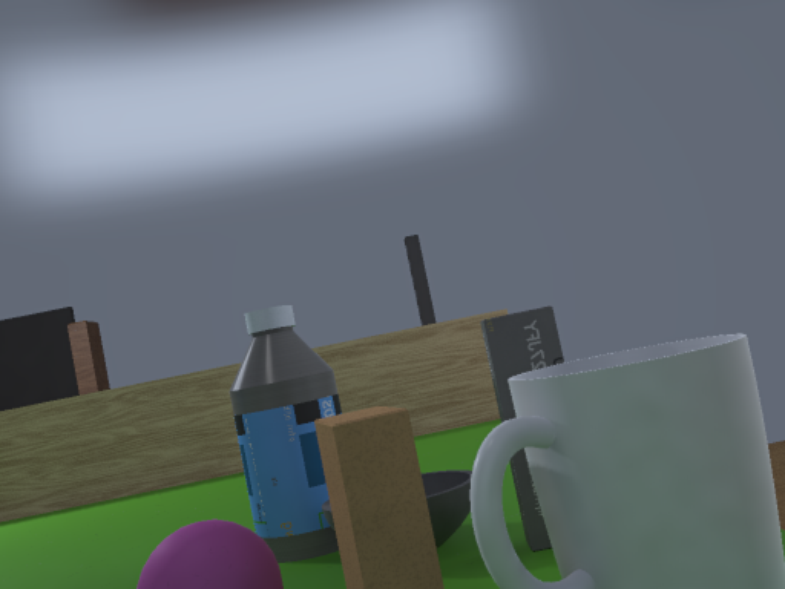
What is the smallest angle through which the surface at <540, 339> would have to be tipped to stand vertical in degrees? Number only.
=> 0
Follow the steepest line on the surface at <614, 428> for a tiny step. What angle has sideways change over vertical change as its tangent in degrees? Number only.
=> 2
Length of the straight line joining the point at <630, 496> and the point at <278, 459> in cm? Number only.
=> 27.4
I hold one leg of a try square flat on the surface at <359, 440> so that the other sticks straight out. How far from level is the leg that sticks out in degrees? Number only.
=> 0
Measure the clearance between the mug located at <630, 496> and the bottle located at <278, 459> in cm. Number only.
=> 20.3
